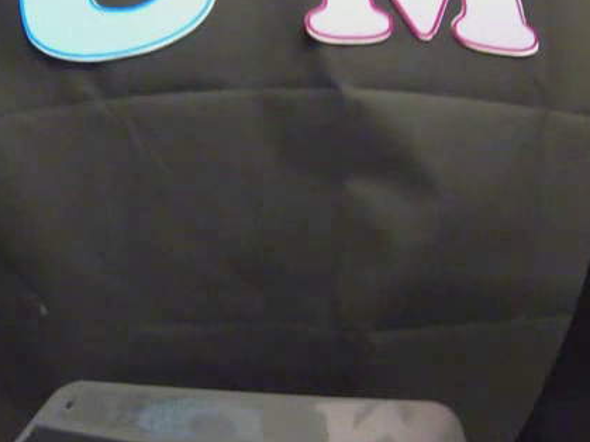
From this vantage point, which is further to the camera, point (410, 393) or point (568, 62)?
point (410, 393)

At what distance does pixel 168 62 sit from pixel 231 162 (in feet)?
0.59

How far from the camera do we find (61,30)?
539mm

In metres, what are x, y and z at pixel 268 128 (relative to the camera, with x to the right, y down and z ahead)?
(-0.033, -0.141, 0.602)

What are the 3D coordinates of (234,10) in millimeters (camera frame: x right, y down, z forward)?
(-68, -324, 553)

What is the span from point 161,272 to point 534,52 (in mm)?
681

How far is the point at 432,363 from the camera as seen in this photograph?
0.72 m

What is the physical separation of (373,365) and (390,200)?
1.010ft

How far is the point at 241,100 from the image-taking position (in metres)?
0.59

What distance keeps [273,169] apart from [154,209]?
0.580ft

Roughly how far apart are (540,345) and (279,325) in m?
0.48

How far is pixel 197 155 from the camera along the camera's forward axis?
0.61 meters

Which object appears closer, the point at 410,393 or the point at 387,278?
the point at 387,278

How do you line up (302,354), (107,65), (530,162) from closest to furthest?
(107,65)
(530,162)
(302,354)

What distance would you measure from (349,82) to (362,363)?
0.49m

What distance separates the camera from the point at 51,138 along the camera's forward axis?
0.58 meters

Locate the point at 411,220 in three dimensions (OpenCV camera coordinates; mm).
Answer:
(167, -4, 645)

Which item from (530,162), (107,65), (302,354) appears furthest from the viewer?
(302,354)

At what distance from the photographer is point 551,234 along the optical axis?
66.6 centimetres

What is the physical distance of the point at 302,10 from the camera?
0.56 meters

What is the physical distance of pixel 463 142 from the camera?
620mm

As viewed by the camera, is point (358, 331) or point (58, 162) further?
point (358, 331)

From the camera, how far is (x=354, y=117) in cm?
60.3
